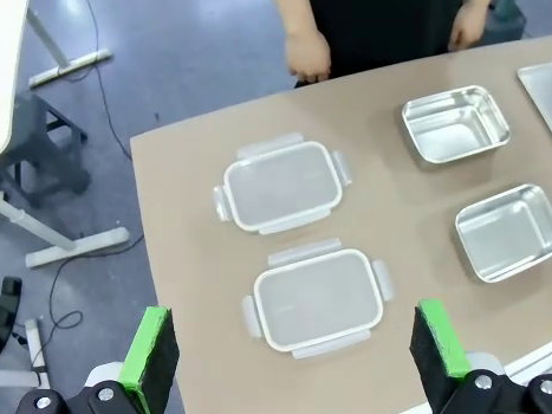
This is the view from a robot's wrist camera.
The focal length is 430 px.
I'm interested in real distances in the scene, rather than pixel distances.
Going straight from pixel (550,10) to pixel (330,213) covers 2299 mm.
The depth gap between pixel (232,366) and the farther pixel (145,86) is 1297 mm.
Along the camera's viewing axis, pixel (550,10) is 1975 mm out.
